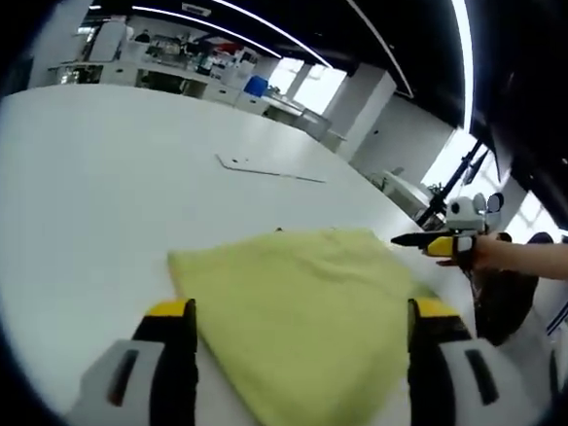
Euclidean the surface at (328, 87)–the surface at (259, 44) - 9.7ft
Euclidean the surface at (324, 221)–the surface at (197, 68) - 19.5ft
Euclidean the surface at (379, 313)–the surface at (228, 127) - 1.9ft
